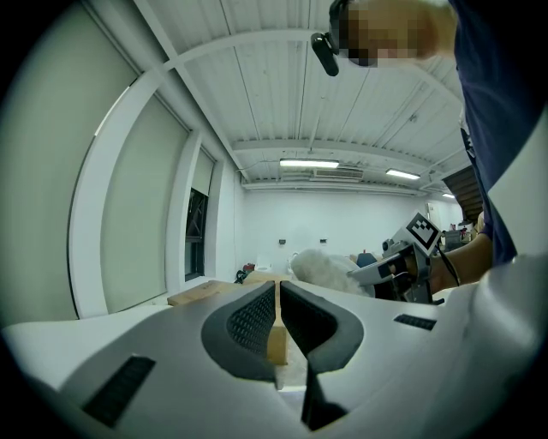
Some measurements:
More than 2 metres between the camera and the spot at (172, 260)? No
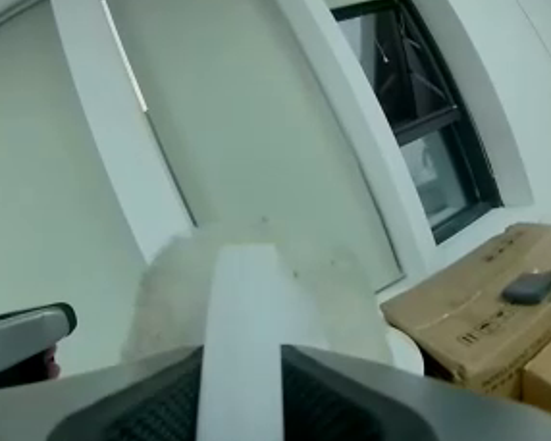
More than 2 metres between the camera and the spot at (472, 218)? No
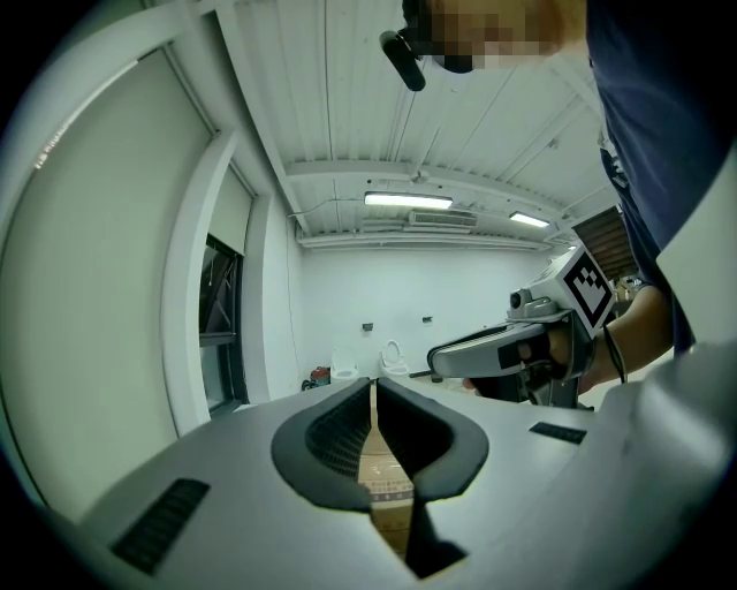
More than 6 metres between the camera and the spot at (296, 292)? No
